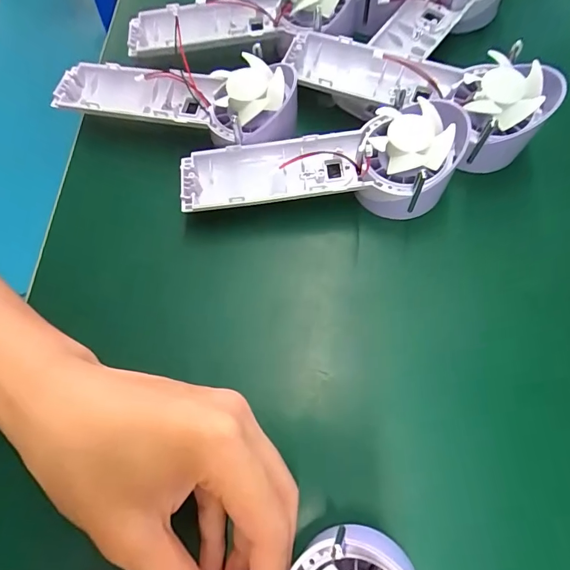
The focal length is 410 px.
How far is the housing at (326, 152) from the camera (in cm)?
26.7
